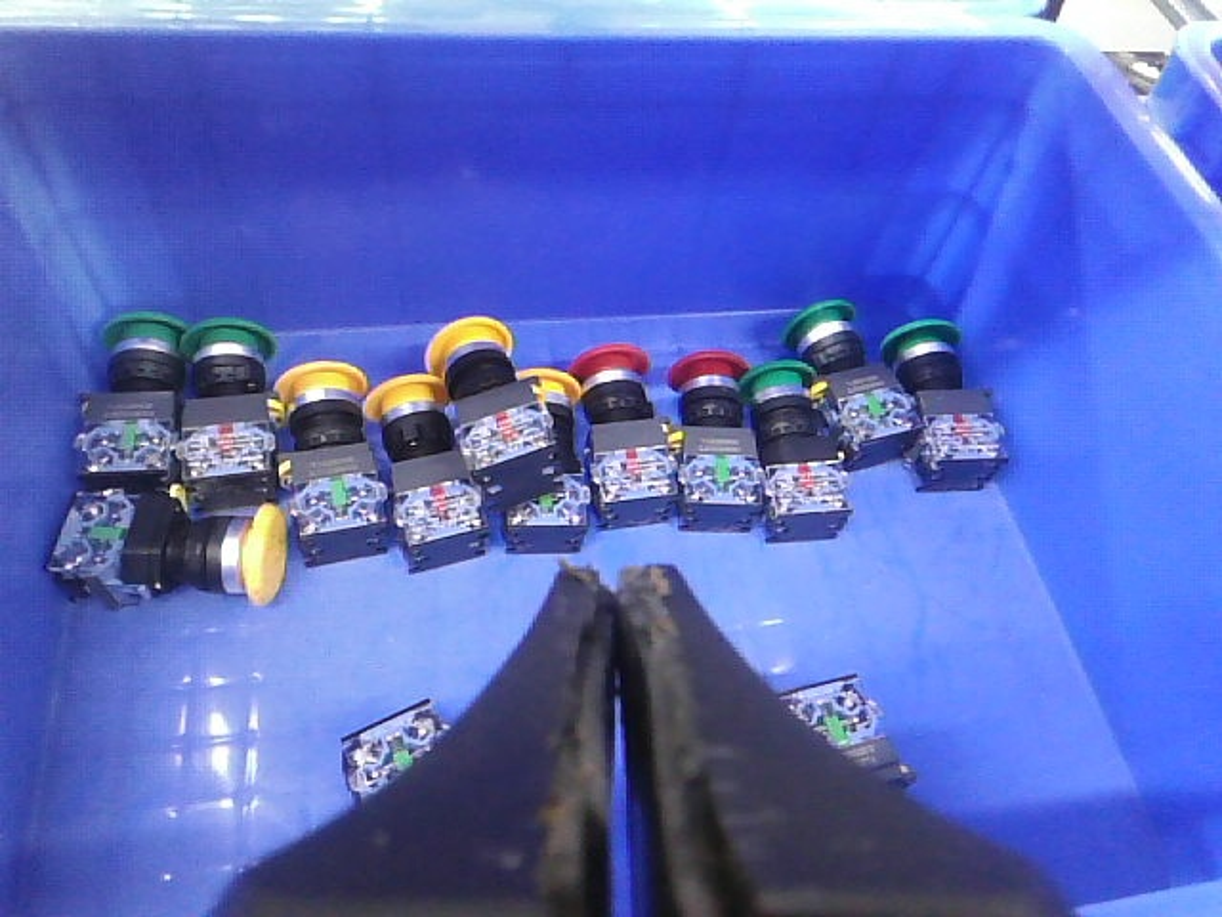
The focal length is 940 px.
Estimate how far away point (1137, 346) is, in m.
0.350
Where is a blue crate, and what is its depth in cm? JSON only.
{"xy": [354, 191], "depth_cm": 38.2}
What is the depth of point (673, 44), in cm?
35.2
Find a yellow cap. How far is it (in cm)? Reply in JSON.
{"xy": [472, 329], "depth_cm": 39.6}
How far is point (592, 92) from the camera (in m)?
0.363
